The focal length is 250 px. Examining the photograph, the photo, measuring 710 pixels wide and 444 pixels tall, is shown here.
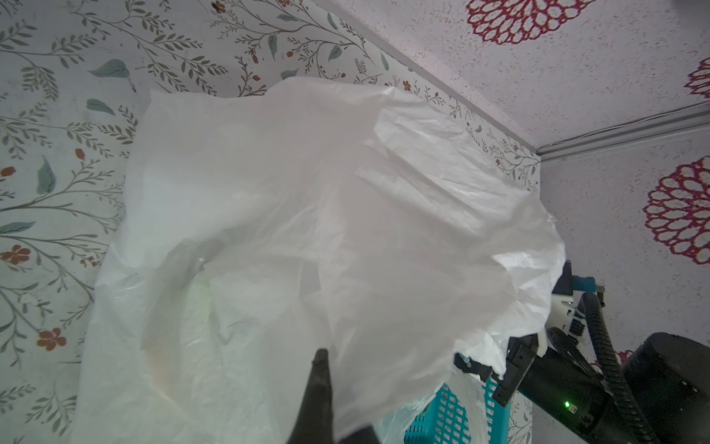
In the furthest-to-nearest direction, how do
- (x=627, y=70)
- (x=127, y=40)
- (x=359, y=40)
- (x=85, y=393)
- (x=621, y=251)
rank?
(x=621, y=251) > (x=627, y=70) > (x=359, y=40) > (x=127, y=40) > (x=85, y=393)

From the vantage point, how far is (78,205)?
239 mm

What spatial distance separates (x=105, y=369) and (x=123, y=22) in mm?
328

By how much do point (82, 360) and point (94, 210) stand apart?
0.432ft

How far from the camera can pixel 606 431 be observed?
21.6 cm

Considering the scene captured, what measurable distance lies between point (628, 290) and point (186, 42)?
0.92 metres

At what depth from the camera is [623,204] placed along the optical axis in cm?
58.2

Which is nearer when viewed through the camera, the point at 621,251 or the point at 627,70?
the point at 627,70

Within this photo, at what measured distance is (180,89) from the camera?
0.28 m

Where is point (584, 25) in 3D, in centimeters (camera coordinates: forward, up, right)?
(39.1, 28.7, 39.0)

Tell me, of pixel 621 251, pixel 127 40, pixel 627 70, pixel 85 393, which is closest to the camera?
pixel 85 393

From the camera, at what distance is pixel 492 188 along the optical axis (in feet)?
0.52

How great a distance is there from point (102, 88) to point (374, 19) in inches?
15.65

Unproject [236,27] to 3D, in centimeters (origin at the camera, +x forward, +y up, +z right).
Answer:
(31.5, 22.9, -12.8)

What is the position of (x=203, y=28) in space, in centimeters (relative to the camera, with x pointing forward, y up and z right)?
(29.8, 21.6, -16.0)

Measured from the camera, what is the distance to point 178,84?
0.28 m

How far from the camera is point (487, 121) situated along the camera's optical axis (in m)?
0.55

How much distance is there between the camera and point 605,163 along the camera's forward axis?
0.62 metres

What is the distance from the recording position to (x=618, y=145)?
0.60 metres

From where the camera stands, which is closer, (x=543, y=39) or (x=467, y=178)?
(x=467, y=178)

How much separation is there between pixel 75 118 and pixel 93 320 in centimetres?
18.3

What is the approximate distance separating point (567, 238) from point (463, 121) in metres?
0.45

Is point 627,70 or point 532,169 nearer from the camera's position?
point 627,70
